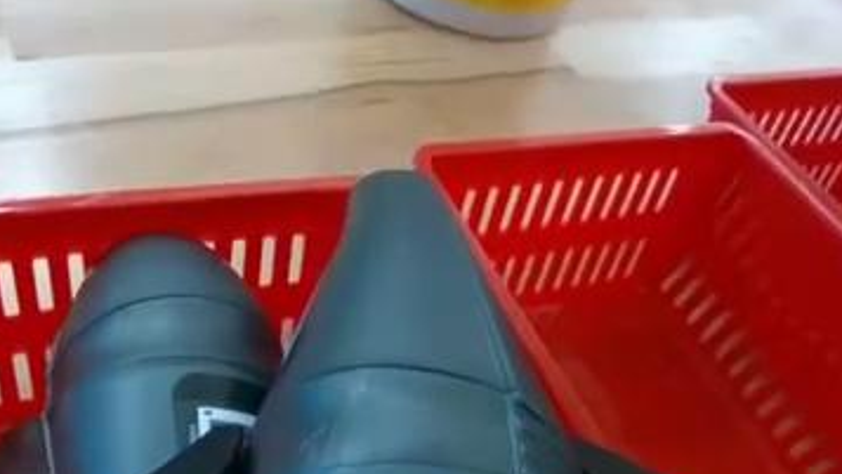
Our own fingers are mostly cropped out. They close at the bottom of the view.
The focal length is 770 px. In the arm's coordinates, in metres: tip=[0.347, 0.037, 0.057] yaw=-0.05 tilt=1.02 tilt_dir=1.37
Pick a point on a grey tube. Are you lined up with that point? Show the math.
Grey tube: pixel (404, 444)
Where the gripper would land if lowered straight down: (395, 466)
Error right in the image ≈ -0.008 m
Error up in the image ≈ -0.011 m, ignoring height (the point only appears above the landing spot because of the viewpoint)
Image right, in the arm's axes = (cos(yaw), sin(yaw)) = (cos(-0.05), sin(-0.05)) = (0.999, -0.050)
Image up, in the arm's axes = (-sin(yaw), cos(yaw)) = (0.050, 0.999)
Move = error right * image right + error up * image up = -0.008 * (0.999, -0.050) + (-0.011) * (0.050, 0.999) = (-0.009, -0.011) m
New position = tip + move = (0.347, 0.037) + (-0.009, -0.011) = (0.338, 0.026) m
Length of the move = sqrt((-0.009)^2 + (-0.011)^2) = 0.014 m
Lined up (within 0.02 m)? 0.014 < 0.02, so yes
